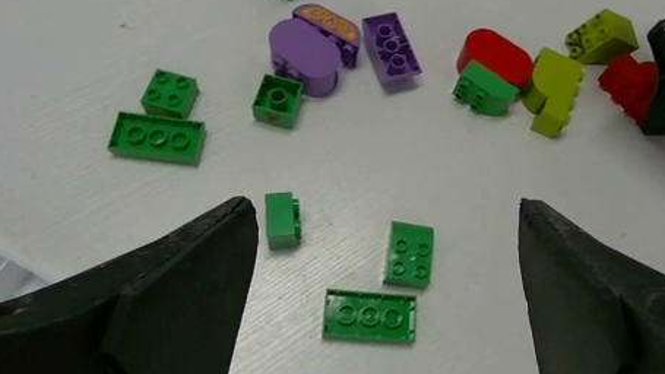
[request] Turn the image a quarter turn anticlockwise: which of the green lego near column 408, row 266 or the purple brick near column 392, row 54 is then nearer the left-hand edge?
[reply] the purple brick
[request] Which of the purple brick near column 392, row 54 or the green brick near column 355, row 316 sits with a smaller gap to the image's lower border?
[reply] the green brick
